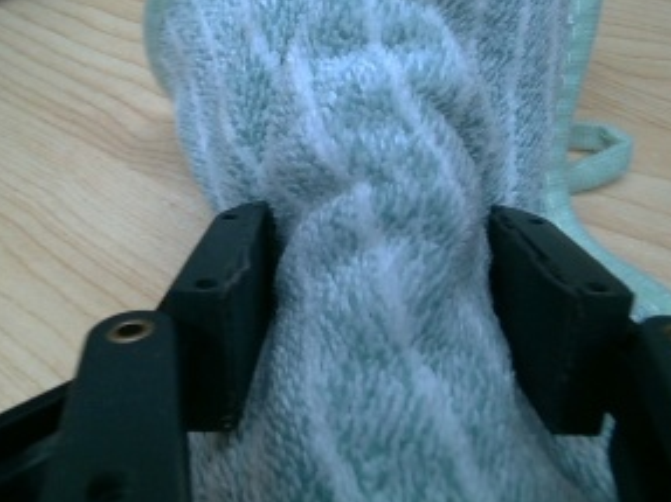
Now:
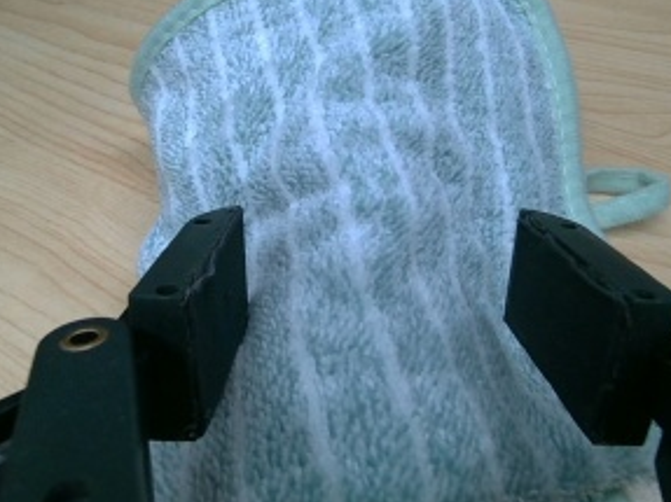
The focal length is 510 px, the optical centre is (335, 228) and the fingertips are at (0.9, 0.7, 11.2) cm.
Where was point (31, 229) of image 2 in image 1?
out of view
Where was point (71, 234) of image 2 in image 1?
[40, 206]
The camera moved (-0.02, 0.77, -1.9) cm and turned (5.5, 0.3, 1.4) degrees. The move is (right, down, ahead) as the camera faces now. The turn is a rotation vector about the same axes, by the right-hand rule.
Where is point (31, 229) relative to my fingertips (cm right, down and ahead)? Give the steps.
In image 1: out of view, so can't triangulate
Depth ≈ 16.7 cm
Right of the camera = (x − centre x) × depth ÷ focal length = (31 − 335) × 16.7 ÷ 510 = -10.0 cm
Down from the camera = (y − centre y) × depth ÷ focal length = (229 − 228) × 16.7 ÷ 510 = 0.0 cm
Offset = (right, down, depth) − fingertips = (-10.0, 0.0, 16.7) − (0.9, 0.7, 11.2) = (-10.9, -0.7, 5.5) cm
Would the fingertips close on that exact spot? no
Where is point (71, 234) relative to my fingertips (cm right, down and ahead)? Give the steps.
In image 1: (40, 206)
Lens distortion: small
Corrected for the turn = (40, 206) rotated by (-5.5, -0.3, -1.4) degrees = (36, 262)
Disparity in x = 36 − 71 = -35 px
Pixels from centre = 36 − 335 = -299 px
Depth = (focal length × move right − pixels from centre × move ahead) ÷ disparity = (510 × (-0.02) − (-299) × (-1.9)) ÷ (-35) = (-10.2 − 568.1) ÷ (-35) = -578.3 ÷ (-35) = 16.5 cm
Right of the camera = (x − centre x) × depth ÷ focal length = (71 − 335) × 16.5 ÷ 510 = -8.5 cm
Down from the camera = (y − centre y) × depth ÷ focal length = (234 − 228) × 16.5 ÷ 510 = 0.2 cm
Offset = (right, down, depth) − fingertips = (-8.5, 0.2, 16.5) − (0.9, 0.7, 11.2) = (-9.4, -0.5, 5.3) cm
Would the fingertips close on that exact spot? no
